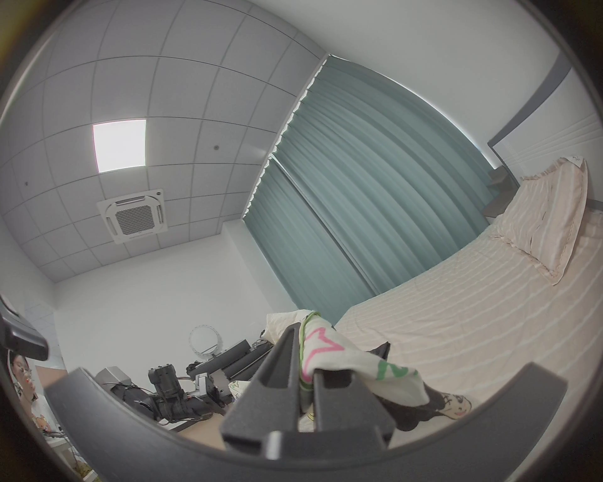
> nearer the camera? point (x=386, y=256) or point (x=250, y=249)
Point (x=386, y=256).
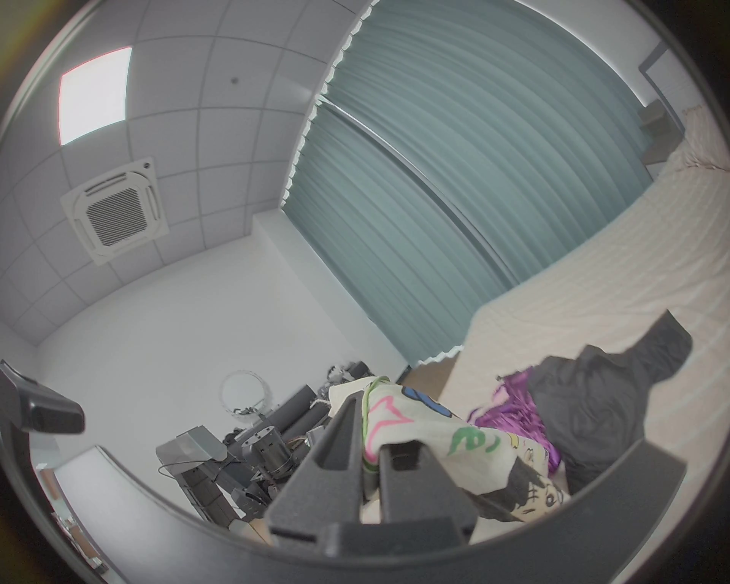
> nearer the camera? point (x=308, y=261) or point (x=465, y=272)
Point (x=465, y=272).
